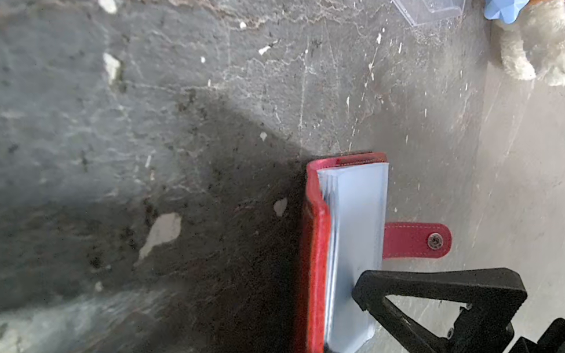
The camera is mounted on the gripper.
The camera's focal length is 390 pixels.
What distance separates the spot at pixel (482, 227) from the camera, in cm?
65.6 cm
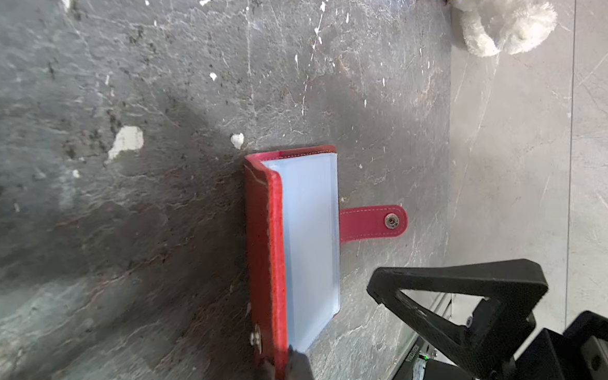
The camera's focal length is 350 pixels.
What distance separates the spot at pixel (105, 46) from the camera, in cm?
9.9 cm
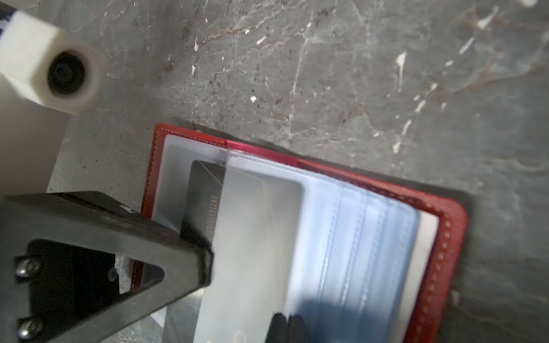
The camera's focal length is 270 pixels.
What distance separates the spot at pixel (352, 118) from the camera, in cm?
9.5 cm
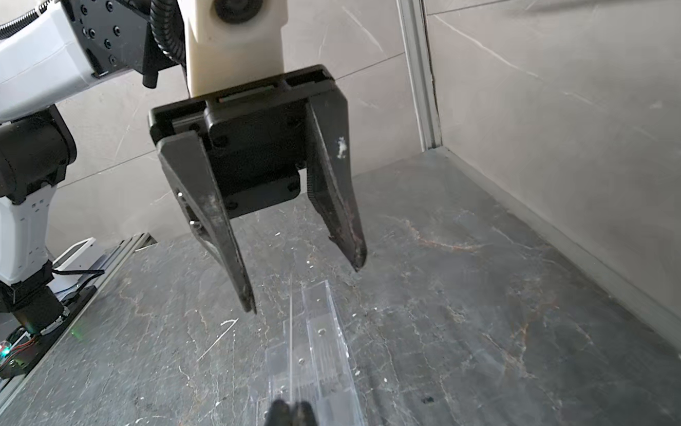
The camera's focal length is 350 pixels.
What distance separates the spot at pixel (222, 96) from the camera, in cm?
18.3 cm
